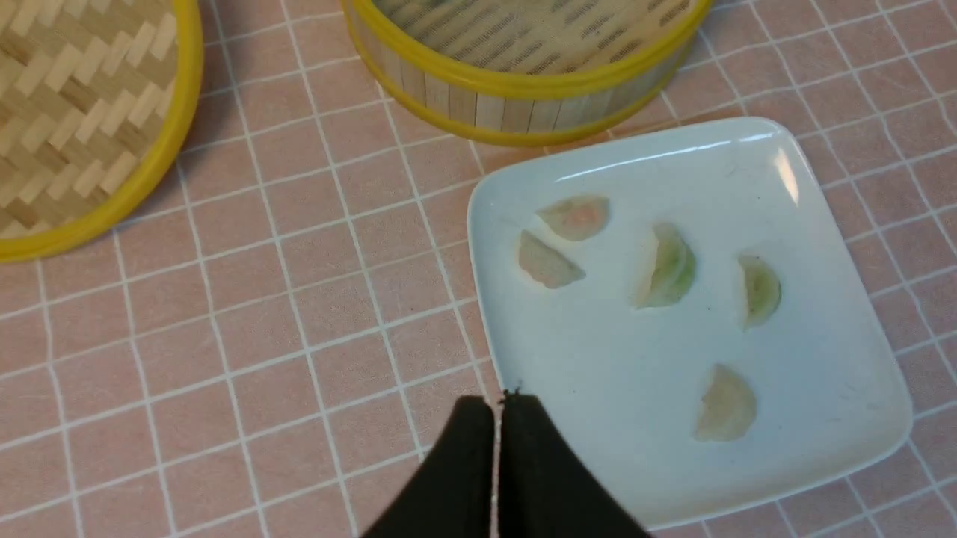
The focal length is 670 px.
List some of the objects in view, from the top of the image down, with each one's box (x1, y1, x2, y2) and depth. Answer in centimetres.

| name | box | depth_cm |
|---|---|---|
| round bamboo steamer basket | [0, 0, 203, 262] | 43.0 |
| round bamboo steamer basket | [341, 0, 711, 146] | 45.0 |
| white square plate | [468, 118, 912, 529] | 41.2 |
| dumpling | [536, 195, 609, 241] | 44.3 |
| dumpling | [635, 223, 696, 308] | 42.3 |
| dumpling | [518, 230, 585, 289] | 43.0 |
| dumpling | [739, 256, 781, 329] | 43.8 |
| dumpling | [694, 364, 757, 442] | 40.8 |

